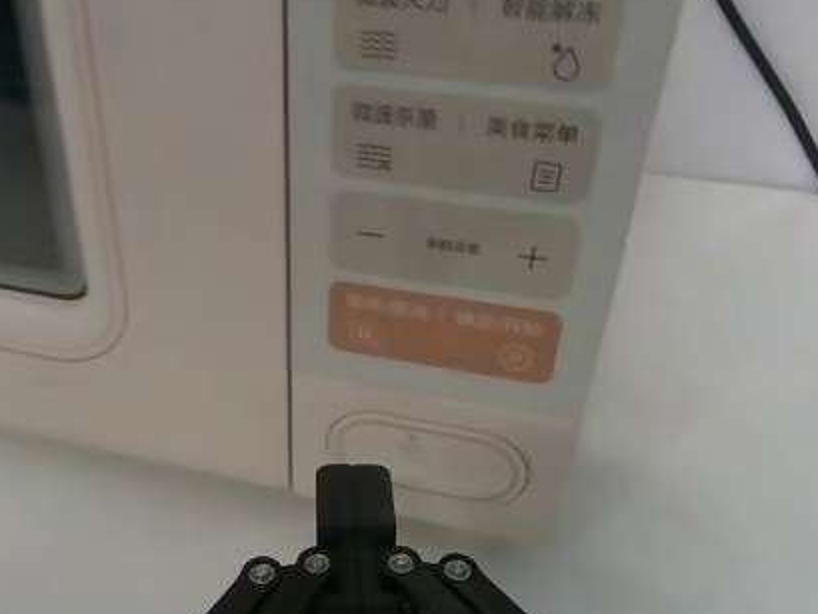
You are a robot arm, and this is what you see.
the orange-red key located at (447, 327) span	0.059 meters
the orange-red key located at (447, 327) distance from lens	0.205 meters
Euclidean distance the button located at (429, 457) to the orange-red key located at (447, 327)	0.049 meters
